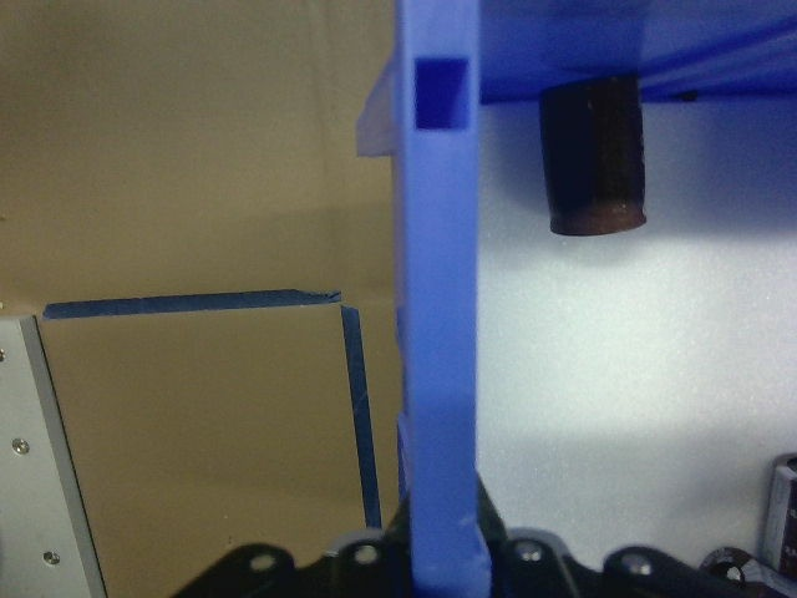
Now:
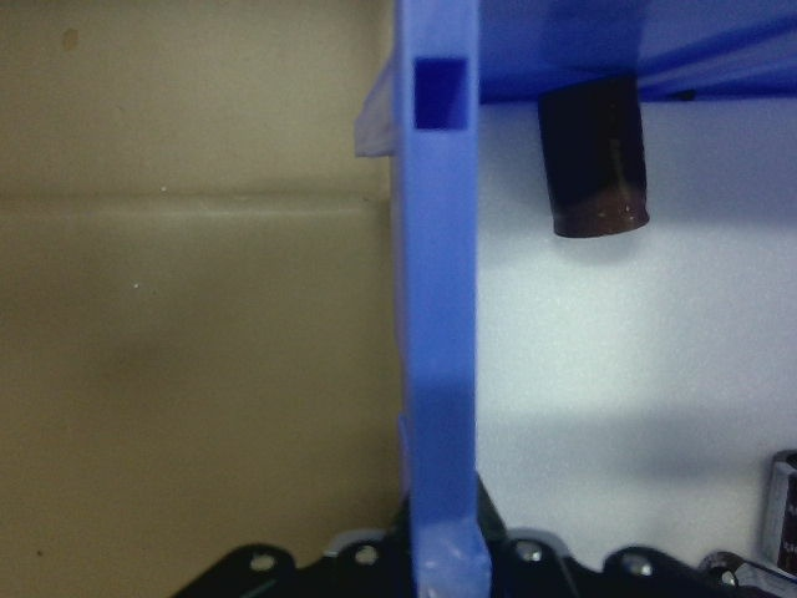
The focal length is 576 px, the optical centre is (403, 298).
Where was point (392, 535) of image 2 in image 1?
on the gripper
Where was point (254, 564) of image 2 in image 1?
on the gripper
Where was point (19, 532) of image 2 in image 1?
out of view
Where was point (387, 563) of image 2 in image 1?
on the gripper
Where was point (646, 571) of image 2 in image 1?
on the gripper
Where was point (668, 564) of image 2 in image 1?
on the gripper
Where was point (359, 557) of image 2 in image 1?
on the gripper
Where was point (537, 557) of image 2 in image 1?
on the gripper
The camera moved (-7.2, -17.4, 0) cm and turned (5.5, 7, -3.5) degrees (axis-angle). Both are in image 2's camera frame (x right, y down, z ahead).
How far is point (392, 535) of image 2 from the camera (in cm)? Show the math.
In image 1: it moves with the camera, so can't triangulate
Depth ≈ 12.1 cm
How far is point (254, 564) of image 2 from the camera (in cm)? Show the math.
In image 1: it moves with the camera, so can't triangulate
Depth ≈ 10.8 cm
